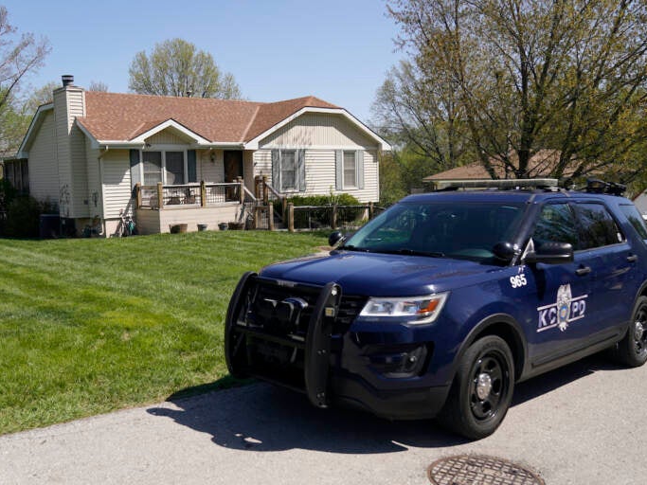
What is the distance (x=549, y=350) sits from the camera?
5.55m

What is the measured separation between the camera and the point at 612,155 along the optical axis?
61.2 feet

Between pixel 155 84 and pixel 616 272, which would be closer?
pixel 616 272

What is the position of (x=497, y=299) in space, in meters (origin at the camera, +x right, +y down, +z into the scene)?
(1.28, 0.42, 4.96)

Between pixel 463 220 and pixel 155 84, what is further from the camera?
pixel 155 84

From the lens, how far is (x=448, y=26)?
833 inches

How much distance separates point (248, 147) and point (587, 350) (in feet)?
64.0

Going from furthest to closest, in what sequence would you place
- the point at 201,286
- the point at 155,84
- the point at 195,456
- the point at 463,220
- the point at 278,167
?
1. the point at 155,84
2. the point at 278,167
3. the point at 201,286
4. the point at 463,220
5. the point at 195,456

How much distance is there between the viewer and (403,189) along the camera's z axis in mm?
54884

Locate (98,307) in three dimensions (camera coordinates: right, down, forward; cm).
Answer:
(-301, 87, 897)

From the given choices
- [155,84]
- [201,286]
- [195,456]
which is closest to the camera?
[195,456]

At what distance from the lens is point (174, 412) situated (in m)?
5.47

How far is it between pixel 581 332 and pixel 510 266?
121 centimetres

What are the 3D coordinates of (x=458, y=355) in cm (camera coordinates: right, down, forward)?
(92, 78, 463)

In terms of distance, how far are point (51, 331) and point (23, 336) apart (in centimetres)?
32

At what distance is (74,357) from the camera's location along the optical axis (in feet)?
22.1

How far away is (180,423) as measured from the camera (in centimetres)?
520

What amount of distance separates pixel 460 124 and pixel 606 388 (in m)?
15.1

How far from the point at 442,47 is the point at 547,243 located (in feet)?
51.1

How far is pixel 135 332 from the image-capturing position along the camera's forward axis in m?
7.70

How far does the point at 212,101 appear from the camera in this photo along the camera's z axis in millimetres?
27298

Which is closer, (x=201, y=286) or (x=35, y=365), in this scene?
(x=35, y=365)

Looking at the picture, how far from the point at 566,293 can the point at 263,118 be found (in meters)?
22.1
